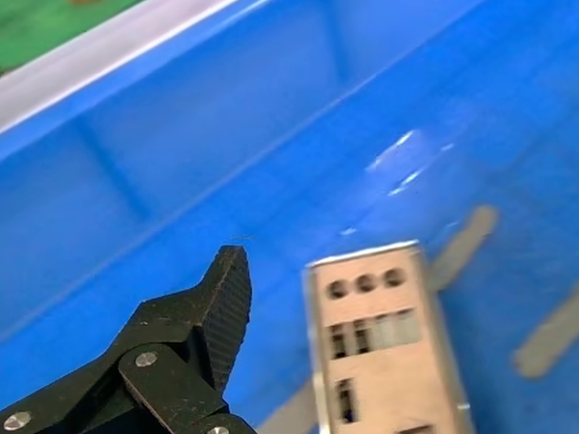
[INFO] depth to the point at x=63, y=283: 0.25 m
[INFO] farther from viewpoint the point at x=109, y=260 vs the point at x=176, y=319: the point at x=109, y=260
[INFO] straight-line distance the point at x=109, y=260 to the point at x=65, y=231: 0.03 m
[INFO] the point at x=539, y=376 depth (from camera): 0.19 m
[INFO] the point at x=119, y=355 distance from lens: 0.12 m
